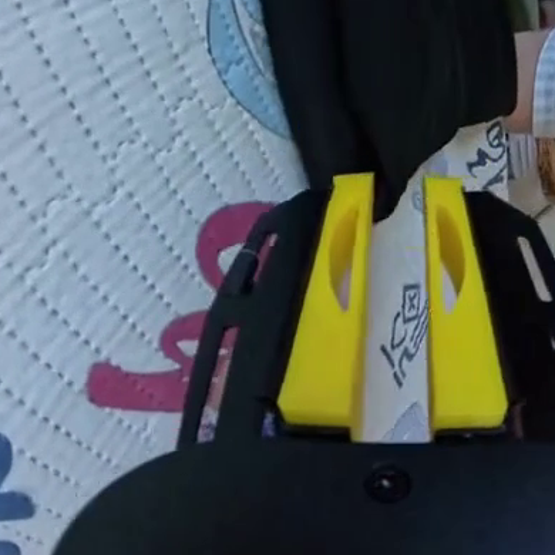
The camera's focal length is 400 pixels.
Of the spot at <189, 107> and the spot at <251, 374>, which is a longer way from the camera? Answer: The spot at <189, 107>.
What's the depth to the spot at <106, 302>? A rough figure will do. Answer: It's roughly 12 cm from the lens.
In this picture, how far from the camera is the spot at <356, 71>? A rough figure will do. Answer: I'd estimate 15 cm.
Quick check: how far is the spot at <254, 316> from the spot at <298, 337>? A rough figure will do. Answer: Estimated: 1 cm.
